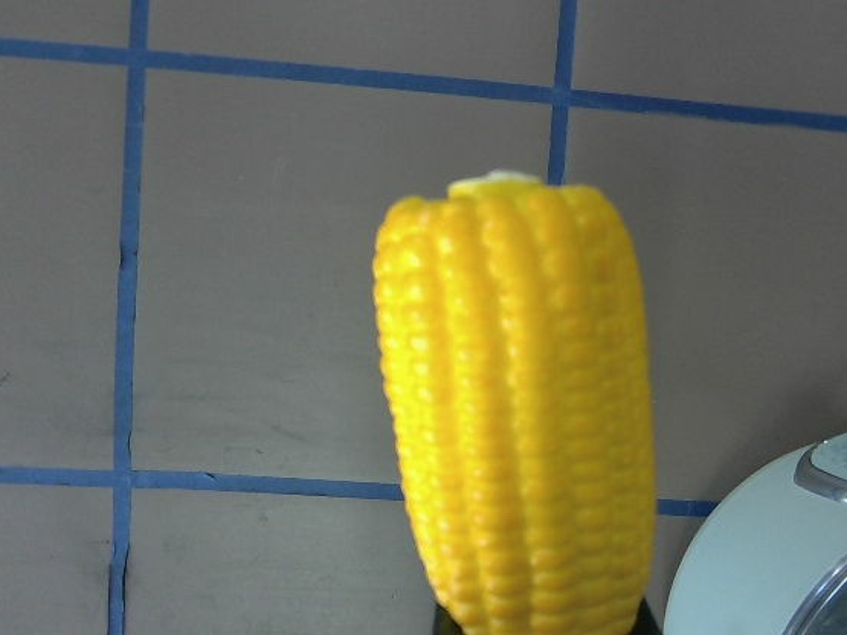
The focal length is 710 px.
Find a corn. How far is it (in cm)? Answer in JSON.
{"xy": [510, 301], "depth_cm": 11.3}
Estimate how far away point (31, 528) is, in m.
0.41
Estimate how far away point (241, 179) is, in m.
0.40
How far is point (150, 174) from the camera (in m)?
0.40
